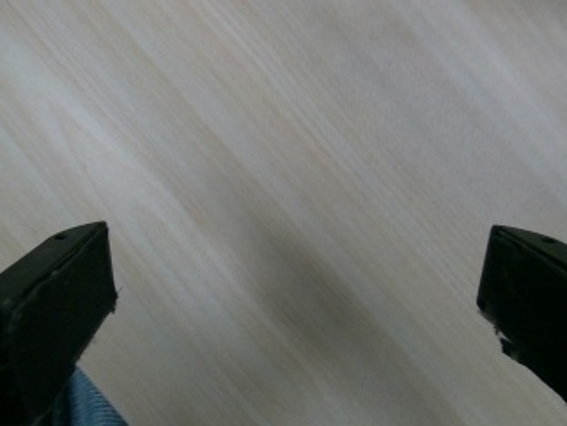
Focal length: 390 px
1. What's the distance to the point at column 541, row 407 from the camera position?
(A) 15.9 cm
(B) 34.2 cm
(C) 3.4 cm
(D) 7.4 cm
(A) 15.9 cm
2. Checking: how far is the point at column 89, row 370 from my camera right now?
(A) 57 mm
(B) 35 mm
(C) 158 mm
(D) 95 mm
(C) 158 mm
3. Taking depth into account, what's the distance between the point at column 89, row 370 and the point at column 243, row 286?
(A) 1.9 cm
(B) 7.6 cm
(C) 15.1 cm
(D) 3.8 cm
(B) 7.6 cm
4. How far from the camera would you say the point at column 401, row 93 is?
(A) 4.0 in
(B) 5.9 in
(B) 5.9 in
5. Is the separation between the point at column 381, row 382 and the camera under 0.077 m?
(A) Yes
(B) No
(B) No
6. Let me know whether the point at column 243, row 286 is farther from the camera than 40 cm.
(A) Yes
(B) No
(B) No
